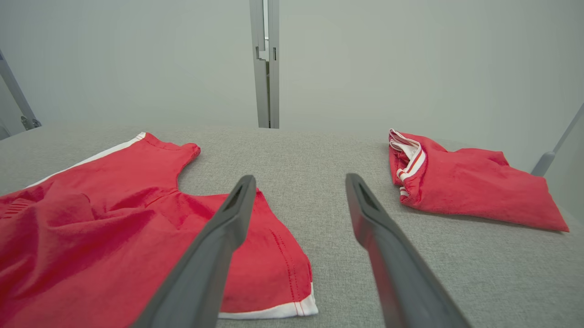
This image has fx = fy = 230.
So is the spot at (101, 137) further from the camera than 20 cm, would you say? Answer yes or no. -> yes
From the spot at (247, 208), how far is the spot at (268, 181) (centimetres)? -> about 21.6 cm
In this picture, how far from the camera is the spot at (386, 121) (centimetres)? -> about 75.3 cm
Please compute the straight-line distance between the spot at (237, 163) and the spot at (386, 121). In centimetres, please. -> about 58.9 cm
